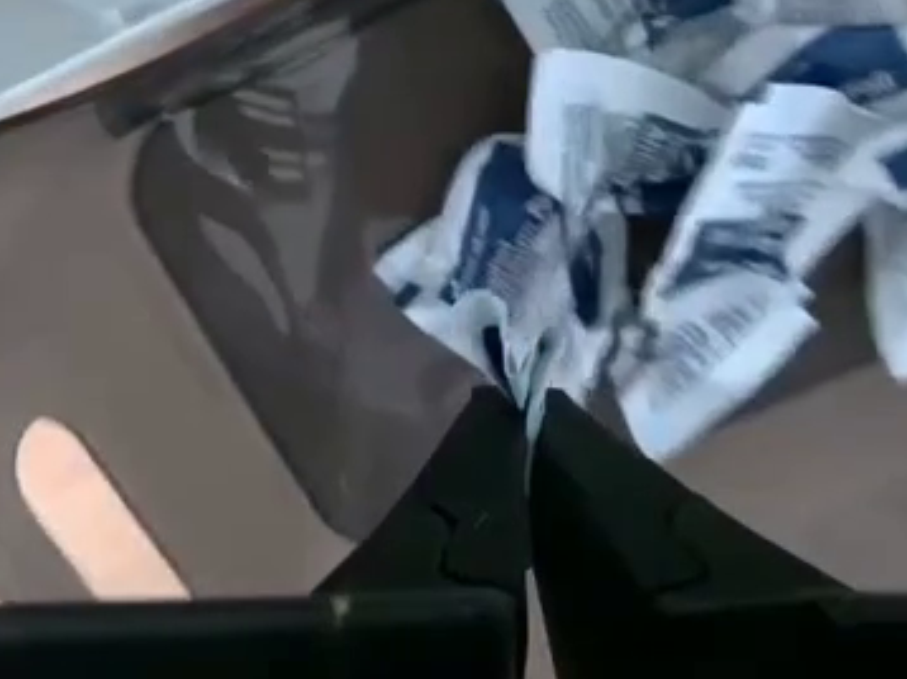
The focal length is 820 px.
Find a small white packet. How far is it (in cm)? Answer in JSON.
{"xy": [624, 125], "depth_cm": 15.0}
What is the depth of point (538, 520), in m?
0.088
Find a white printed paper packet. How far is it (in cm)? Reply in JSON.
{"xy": [500, 300], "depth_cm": 16.1}
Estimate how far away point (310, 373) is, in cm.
18.5
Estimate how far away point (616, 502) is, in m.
0.072
